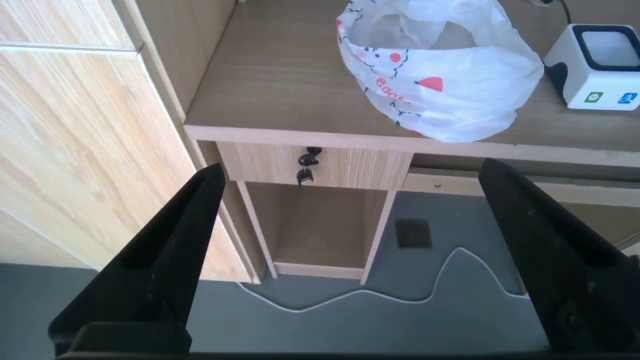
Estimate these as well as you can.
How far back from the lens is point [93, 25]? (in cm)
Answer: 33.3 cm.
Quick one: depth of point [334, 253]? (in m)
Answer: 0.963 m.
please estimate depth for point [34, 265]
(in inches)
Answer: 40.2 in.
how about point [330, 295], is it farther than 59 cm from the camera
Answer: Yes.
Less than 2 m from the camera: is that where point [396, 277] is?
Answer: Yes.
